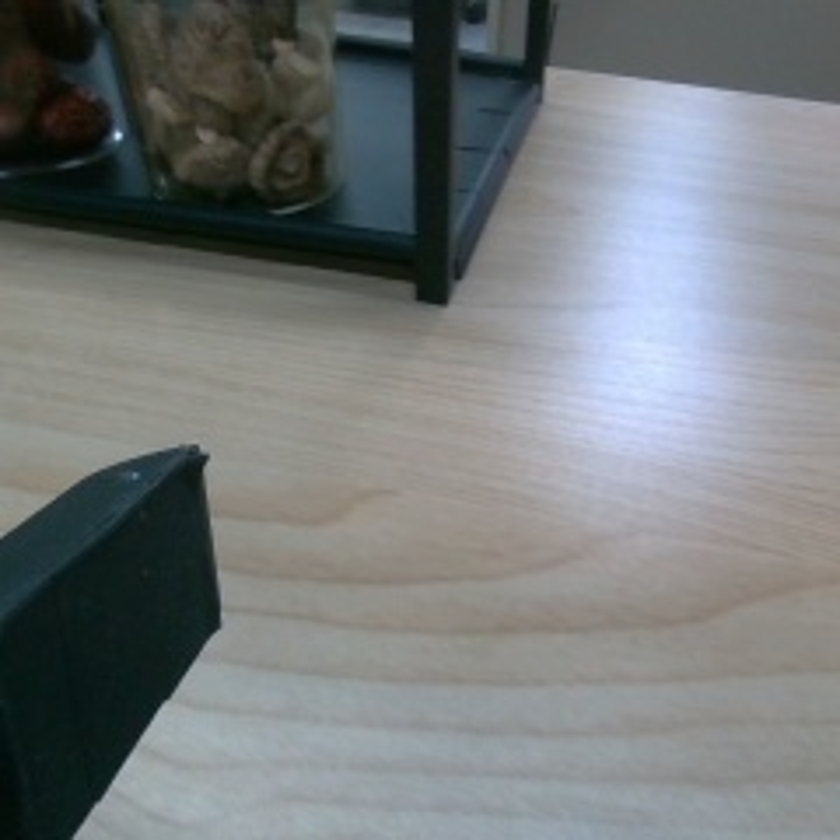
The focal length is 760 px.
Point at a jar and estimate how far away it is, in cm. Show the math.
Location: (225, 61)
Endpoints: (134, 106), (334, 106)
Size in pixels = 334 - 134 = 200 px
Actual size: about 5.9 cm
Distance = focal length * actual size / size in pixels = 760 * 5.9 / 200 = 22.4 cm
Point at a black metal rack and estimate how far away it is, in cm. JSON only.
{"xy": [439, 103], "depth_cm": 19.1}
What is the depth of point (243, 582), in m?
0.15
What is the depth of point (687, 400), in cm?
20.4
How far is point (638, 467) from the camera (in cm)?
18.3
